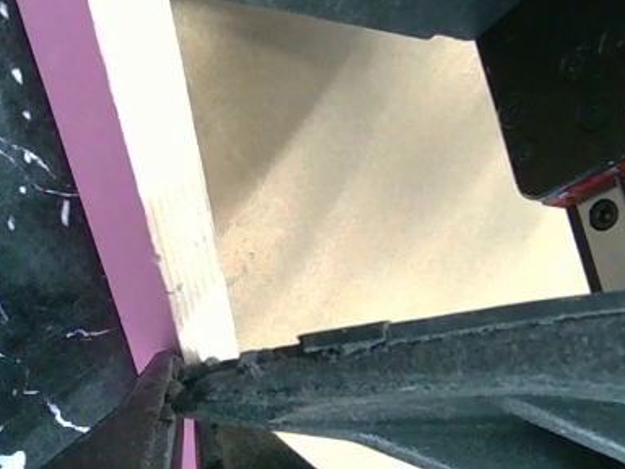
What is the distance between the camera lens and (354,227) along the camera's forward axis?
0.670ft

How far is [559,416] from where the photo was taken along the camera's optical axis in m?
0.092

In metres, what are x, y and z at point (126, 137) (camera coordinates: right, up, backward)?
(-0.030, 0.015, -0.110)

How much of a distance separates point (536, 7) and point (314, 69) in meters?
0.047

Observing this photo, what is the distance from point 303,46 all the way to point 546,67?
0.050 meters

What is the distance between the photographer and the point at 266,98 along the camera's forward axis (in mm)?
155

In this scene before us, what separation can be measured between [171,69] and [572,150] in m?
0.076

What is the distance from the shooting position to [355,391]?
0.280 feet

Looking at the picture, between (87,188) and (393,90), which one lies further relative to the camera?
(393,90)

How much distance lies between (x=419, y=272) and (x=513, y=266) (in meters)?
0.087

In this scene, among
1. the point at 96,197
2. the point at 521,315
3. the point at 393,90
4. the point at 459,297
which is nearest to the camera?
the point at 521,315

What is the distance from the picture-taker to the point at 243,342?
178 millimetres

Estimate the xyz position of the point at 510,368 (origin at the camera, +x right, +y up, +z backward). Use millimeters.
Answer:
(20, -14, -77)

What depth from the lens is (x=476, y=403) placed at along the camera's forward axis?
85 millimetres

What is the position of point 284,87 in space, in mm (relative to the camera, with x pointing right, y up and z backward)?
(-7, 33, -160)

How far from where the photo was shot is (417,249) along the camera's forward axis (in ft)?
0.795

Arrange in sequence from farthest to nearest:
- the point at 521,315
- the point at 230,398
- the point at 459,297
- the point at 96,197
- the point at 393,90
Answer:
the point at 459,297 → the point at 393,90 → the point at 96,197 → the point at 230,398 → the point at 521,315

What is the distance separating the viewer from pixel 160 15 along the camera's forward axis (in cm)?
10.9

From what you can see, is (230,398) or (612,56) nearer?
(230,398)

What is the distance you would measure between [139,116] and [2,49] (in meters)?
0.025

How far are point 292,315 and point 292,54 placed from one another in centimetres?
7.0

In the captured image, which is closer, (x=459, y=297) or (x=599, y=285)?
(x=599, y=285)

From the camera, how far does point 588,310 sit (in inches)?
3.12
